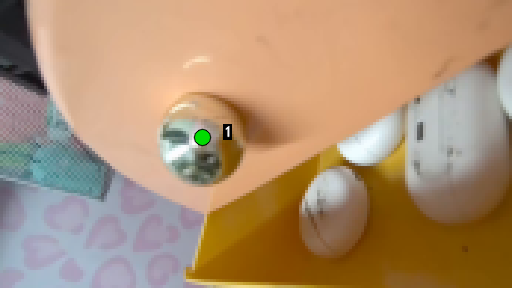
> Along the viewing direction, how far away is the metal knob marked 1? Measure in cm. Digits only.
7.4
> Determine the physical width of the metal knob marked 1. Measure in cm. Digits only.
1.9
